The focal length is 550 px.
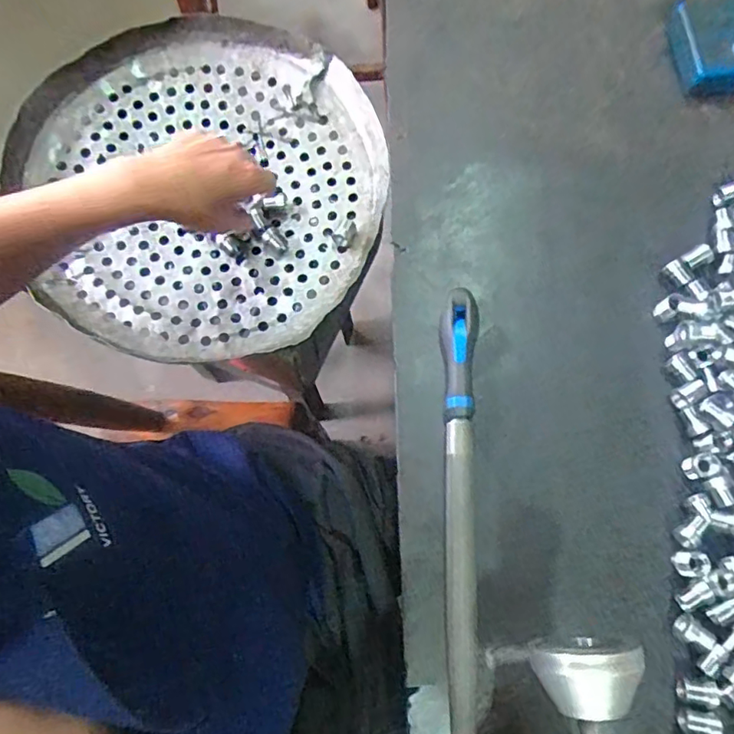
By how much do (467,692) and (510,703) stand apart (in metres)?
0.032

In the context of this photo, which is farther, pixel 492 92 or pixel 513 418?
pixel 492 92

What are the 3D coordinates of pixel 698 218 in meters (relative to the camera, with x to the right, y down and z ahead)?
(0.307, -0.136, 0.518)

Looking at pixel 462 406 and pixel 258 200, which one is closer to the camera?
pixel 462 406

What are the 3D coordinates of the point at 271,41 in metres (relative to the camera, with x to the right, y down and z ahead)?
(-0.104, -0.356, 0.622)

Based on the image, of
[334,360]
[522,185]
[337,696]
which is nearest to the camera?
[337,696]

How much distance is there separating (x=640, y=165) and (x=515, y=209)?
0.440 ft

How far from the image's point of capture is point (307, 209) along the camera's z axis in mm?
602

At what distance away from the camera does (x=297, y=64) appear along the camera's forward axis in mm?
617

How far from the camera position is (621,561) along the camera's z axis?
1.427 feet

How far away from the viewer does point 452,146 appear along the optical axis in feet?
1.856

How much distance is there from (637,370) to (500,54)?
1.168 feet

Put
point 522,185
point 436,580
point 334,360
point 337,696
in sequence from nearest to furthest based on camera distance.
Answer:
point 436,580
point 337,696
point 522,185
point 334,360

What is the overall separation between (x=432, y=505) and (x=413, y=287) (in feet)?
0.651

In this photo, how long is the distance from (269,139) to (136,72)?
6.33 inches

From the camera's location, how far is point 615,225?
1.746 feet

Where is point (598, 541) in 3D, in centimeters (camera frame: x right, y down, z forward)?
(18.9, 14.3, 44.2)

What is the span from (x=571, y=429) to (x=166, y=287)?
1.377ft

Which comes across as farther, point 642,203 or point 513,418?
point 642,203

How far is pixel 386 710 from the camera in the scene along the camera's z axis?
0.519 metres

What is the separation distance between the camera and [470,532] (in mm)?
439

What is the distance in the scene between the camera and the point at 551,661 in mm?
257

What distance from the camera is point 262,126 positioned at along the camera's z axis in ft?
2.045
